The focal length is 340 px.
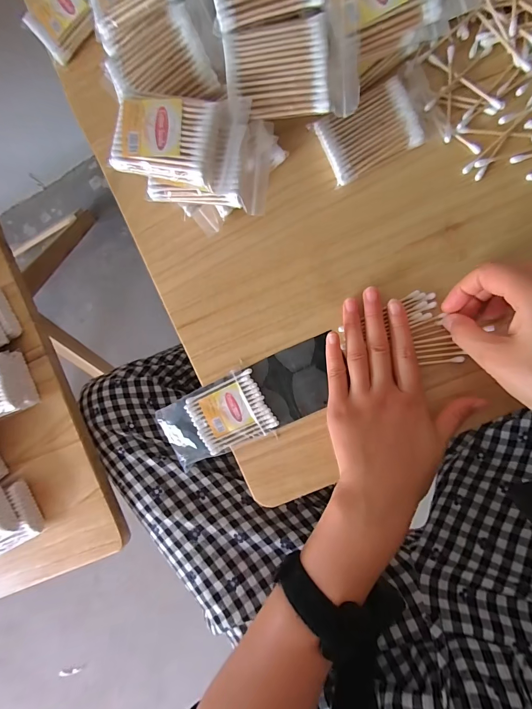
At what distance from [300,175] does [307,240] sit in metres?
0.06

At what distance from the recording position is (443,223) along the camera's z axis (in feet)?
0.91

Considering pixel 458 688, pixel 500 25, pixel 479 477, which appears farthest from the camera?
pixel 479 477

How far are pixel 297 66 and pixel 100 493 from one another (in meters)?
0.40

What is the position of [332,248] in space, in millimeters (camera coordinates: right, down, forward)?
(57, -91, 291)

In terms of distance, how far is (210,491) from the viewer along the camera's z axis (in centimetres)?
33.9

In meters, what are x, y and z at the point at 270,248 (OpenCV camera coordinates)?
(0.004, -0.094, 0.302)

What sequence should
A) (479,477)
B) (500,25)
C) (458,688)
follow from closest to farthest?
1. (458,688)
2. (500,25)
3. (479,477)

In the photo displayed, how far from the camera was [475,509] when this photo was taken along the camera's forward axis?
0.32 metres

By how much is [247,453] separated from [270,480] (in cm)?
3.4

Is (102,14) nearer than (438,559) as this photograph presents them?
Yes

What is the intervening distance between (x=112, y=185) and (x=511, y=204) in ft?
1.14

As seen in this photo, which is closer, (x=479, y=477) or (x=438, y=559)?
(x=438, y=559)

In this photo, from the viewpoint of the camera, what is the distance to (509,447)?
343 mm

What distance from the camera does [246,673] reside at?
224mm

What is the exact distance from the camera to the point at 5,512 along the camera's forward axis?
0.34 m

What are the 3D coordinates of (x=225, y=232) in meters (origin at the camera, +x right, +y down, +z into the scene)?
(-0.036, -0.109, 0.304)

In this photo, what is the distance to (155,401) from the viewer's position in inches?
15.20

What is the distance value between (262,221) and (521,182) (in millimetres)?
209

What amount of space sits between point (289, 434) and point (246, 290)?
13.7 centimetres

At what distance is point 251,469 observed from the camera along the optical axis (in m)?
0.32

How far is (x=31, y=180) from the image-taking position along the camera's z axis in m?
0.86

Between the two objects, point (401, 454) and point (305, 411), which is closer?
point (401, 454)
